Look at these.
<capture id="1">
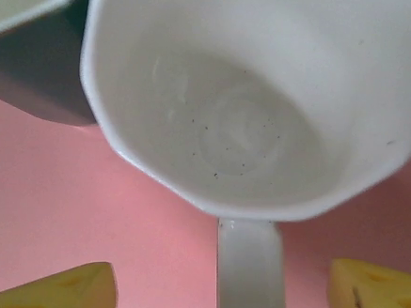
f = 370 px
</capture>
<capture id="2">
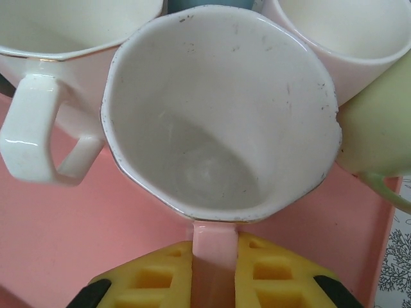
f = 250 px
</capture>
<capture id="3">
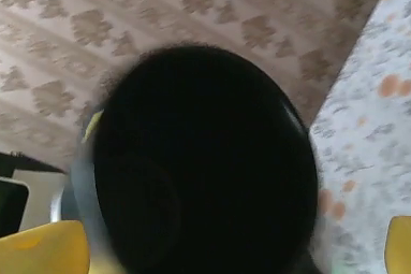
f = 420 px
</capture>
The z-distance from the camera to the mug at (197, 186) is 17.9 cm.
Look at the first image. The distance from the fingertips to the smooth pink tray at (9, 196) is 14.0 cm.
